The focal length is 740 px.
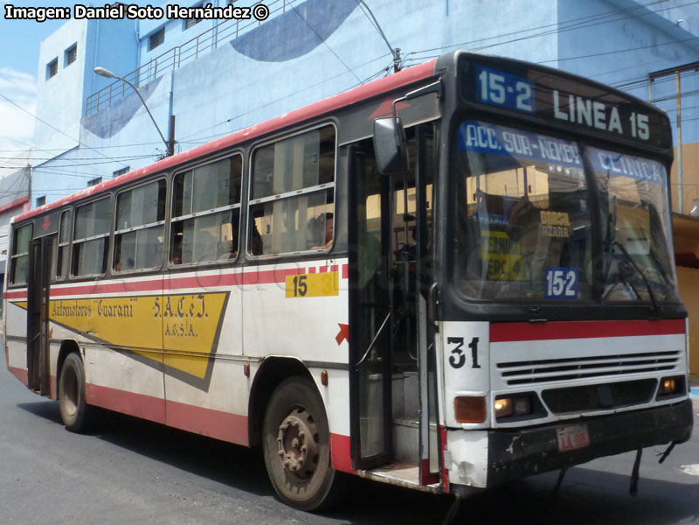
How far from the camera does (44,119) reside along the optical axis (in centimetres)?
3819

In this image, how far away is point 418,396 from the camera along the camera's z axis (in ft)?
15.7

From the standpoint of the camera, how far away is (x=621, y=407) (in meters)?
5.06

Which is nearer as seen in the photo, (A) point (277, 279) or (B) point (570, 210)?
(B) point (570, 210)

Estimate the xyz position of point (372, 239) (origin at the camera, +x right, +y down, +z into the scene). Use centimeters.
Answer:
(17, -17, 536)

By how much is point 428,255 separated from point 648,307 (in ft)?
5.73

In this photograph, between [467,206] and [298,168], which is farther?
[298,168]

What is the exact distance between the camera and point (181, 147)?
27.3 metres

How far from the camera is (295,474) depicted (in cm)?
583

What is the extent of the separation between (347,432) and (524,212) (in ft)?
6.35

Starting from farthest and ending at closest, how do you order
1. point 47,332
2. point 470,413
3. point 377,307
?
1. point 47,332
2. point 377,307
3. point 470,413

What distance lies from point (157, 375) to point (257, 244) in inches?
87.9

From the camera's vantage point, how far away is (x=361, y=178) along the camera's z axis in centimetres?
544

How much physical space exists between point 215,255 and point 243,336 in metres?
0.89

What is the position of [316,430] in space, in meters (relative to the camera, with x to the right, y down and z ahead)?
(-0.25, 1.27, 5.64)

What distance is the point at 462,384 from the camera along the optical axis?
4.47 meters

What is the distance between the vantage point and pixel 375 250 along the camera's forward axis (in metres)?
5.35

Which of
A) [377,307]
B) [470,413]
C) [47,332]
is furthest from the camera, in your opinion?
[47,332]

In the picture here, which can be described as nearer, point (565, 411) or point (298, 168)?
point (565, 411)

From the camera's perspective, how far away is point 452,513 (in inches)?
179

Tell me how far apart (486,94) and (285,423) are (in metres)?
2.96

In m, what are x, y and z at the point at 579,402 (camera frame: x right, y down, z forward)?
(1.50, 0.91, 4.85)

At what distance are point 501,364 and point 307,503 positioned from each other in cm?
213
